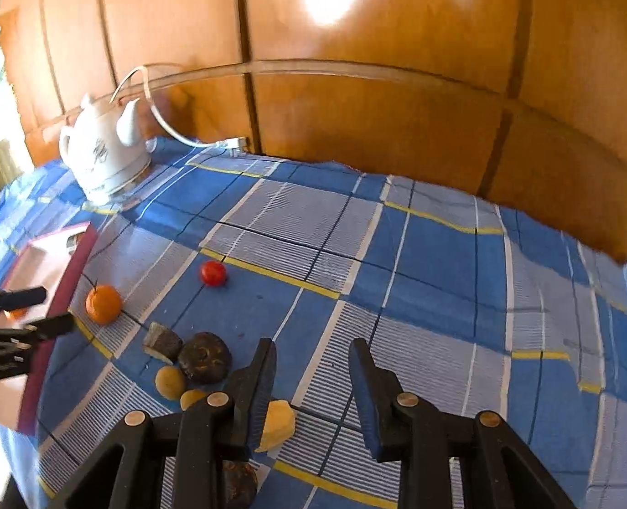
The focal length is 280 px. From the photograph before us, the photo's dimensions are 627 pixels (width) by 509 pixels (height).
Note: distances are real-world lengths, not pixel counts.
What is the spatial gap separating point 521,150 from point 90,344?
578 mm

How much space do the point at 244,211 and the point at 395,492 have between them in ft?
1.093

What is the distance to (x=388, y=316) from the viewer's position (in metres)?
0.238

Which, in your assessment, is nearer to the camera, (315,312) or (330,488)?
(330,488)

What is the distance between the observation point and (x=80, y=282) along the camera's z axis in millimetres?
245

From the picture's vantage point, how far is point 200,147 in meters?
0.489

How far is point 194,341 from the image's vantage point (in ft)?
0.662

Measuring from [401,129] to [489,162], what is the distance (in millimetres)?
139

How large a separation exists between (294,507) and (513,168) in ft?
1.519

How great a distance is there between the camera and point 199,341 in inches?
7.97

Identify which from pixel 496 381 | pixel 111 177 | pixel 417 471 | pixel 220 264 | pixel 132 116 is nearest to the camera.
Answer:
pixel 417 471

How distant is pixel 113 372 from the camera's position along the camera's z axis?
7.61 inches

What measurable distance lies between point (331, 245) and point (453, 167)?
231mm

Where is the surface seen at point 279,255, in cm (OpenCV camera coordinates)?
(-3.6, 0.1, 29.0)

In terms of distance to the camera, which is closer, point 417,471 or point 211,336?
point 417,471

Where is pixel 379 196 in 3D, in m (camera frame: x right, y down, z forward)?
(0.086, -0.077, 0.355)

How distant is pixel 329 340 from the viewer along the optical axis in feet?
0.736

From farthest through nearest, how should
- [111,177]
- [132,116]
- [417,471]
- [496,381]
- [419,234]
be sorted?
[111,177] > [132,116] > [419,234] > [496,381] > [417,471]

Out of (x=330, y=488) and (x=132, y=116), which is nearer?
(x=330, y=488)

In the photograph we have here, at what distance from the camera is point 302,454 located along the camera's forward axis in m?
0.159

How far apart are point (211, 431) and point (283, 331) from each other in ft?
0.564

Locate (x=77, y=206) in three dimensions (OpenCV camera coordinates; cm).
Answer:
(-45.7, -10.3, 39.7)

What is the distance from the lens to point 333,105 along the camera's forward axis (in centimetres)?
36.9
